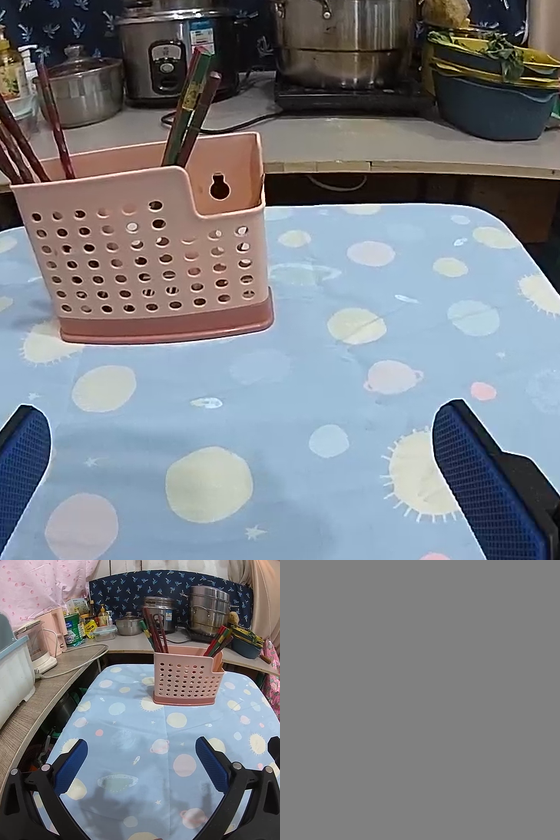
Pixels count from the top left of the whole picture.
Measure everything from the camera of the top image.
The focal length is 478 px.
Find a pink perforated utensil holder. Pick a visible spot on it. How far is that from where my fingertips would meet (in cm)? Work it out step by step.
Where the fingertips would meet: at (247, 409), depth ≈ 12.9 cm
Pink perforated utensil holder: at (147, 253), depth ≈ 34.0 cm
Ahead = object depth - fingertip depth = 34.0 - 12.9 = 21.1 cm
Right of the fingertips ≈ -7.0 cm
Down from the fingertips ≈ -5.5 cm
Straight-line distance = √(ahead² + right² + down²) = √(21.1² + (-7.0)² + (-5.5)²) = 22.9 cm
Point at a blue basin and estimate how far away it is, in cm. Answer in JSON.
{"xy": [492, 100], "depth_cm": 61.8}
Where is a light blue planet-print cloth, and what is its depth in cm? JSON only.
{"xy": [279, 376], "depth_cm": 33.8}
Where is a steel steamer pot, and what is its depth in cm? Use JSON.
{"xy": [344, 0], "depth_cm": 65.3}
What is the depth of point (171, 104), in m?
0.89
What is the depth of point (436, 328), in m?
0.36
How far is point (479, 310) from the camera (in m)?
0.37
